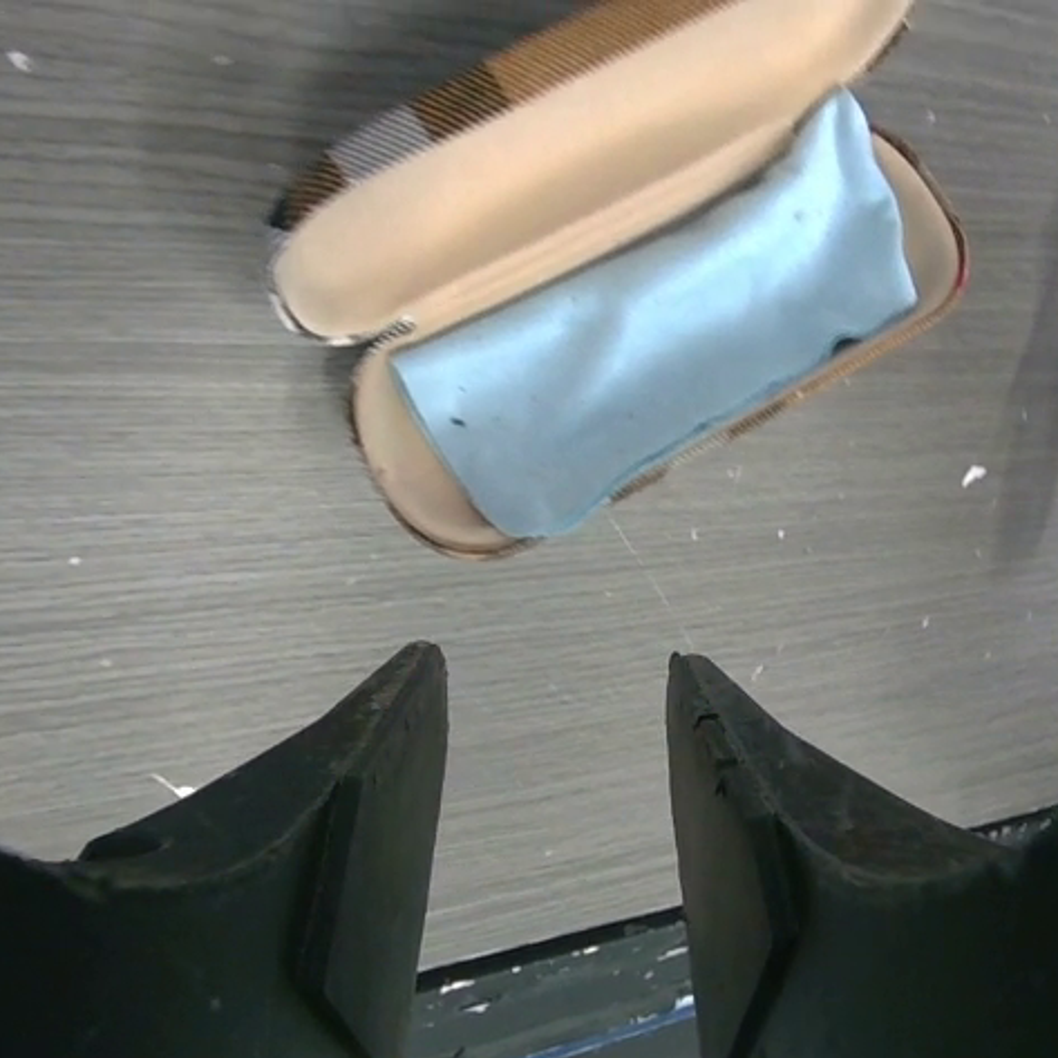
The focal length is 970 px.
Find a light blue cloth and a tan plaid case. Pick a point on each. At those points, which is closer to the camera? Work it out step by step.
Light blue cloth: pixel (558, 392), depth ≈ 23.5 cm
Tan plaid case: pixel (544, 112), depth ≈ 17.9 cm
Depths: 17.9 < 23.5
Closer: tan plaid case
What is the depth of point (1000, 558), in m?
0.38
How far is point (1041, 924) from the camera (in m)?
0.04
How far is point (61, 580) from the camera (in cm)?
23.0
